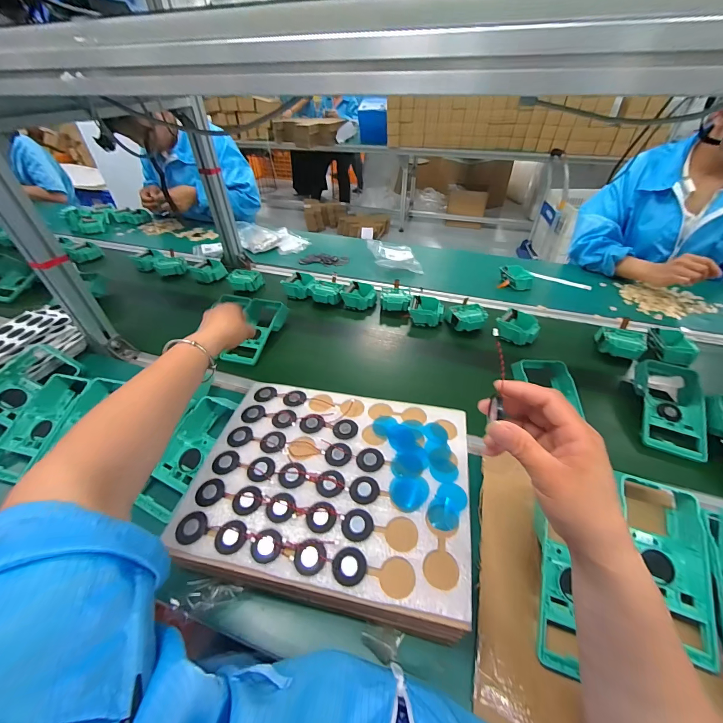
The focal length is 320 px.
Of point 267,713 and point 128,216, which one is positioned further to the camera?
point 128,216

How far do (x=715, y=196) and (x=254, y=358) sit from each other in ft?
4.223

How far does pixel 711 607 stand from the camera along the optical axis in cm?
34.4

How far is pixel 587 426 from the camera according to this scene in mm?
240

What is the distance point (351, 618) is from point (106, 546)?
0.870 feet

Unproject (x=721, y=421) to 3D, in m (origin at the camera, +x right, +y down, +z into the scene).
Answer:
(0.580, 0.097, 0.524)

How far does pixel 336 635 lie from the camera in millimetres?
356

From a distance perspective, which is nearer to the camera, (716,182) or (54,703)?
(54,703)

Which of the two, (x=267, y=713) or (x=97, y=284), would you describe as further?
(x=97, y=284)

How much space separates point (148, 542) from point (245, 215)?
55.04 inches

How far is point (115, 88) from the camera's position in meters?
0.399

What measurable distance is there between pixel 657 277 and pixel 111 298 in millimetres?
1523

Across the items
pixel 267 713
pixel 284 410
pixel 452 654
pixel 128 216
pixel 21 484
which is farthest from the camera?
pixel 128 216

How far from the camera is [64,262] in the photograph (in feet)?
1.921

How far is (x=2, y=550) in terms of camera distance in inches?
8.10

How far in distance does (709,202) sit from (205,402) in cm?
137.1

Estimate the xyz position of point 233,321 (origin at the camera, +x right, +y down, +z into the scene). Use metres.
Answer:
(-0.182, -0.056, 0.462)

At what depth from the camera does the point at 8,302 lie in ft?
3.039

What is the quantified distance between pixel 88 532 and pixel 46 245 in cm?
57.9

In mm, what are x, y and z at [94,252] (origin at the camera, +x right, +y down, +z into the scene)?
(-957, -390, 1164)

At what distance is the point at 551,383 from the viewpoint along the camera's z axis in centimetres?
62.3

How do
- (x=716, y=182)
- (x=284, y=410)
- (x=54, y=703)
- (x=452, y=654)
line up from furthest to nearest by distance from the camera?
(x=716, y=182) > (x=284, y=410) > (x=452, y=654) > (x=54, y=703)

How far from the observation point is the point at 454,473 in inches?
15.56
